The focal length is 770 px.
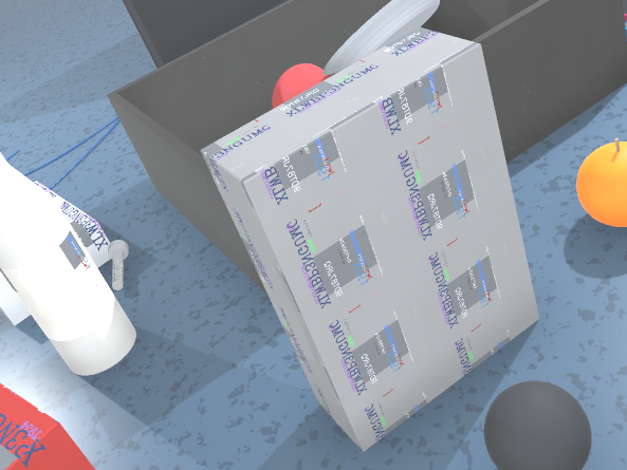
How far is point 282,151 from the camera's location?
15.00 inches

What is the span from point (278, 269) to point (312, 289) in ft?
0.074

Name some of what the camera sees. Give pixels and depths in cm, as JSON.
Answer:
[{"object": "box", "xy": [384, 227], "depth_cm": 42.3}, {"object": "bottle", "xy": [35, 247], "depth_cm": 56.4}]

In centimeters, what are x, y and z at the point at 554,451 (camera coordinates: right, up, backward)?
(12.2, -11.0, -39.2)

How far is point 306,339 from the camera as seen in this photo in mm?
445

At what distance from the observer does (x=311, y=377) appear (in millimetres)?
498

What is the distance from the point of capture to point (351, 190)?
1.320ft

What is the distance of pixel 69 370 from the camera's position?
2.124ft

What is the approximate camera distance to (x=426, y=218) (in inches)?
17.17

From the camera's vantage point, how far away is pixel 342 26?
882 millimetres

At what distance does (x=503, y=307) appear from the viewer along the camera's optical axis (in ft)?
1.640

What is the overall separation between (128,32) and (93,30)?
118mm

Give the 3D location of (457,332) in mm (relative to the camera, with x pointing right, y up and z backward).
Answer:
(90, -61, -486)
